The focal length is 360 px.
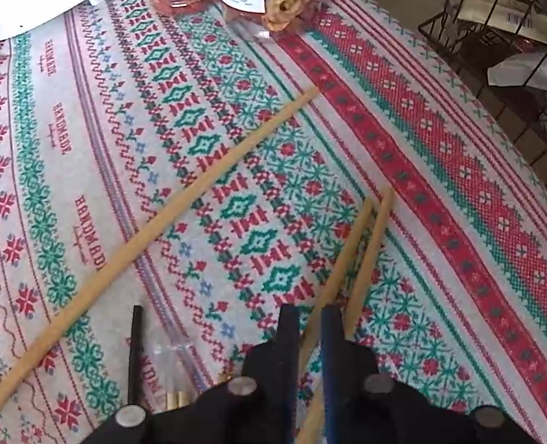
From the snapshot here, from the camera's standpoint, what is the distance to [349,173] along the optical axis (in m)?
0.152

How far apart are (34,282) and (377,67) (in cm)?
20.5

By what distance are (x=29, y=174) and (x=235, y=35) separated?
0.460 feet

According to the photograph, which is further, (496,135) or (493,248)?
(496,135)

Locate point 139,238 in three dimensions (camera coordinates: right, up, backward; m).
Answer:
(-0.058, -0.007, -0.147)

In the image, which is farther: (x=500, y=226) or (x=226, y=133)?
(x=226, y=133)

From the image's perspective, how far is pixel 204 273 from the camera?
0.468 feet

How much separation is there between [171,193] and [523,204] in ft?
0.533

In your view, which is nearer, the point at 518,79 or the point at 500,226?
the point at 500,226

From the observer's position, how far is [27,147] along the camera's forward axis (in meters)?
0.171

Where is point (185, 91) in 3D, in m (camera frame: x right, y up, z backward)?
(-0.046, 0.067, -0.174)

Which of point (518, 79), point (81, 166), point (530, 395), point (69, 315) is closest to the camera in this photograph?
point (530, 395)

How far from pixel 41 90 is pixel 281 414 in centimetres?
22.9

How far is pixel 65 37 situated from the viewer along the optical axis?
20.0 cm

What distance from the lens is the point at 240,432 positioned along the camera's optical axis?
7.1cm

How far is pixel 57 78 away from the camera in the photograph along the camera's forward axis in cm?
18.8

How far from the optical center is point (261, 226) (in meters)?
0.148

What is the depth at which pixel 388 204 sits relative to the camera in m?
0.144

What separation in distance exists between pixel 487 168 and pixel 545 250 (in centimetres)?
4.8

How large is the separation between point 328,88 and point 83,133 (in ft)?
0.431

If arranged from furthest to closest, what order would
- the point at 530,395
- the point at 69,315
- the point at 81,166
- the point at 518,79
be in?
1. the point at 518,79
2. the point at 81,166
3. the point at 69,315
4. the point at 530,395

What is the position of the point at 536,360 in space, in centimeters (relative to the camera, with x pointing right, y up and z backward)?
(11.0, -6.0, -11.4)

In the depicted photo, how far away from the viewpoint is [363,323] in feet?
0.430
